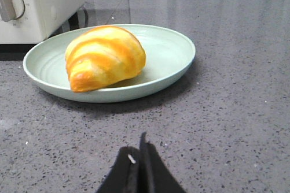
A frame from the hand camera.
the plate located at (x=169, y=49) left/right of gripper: right
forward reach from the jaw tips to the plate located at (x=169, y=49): 10.5 in
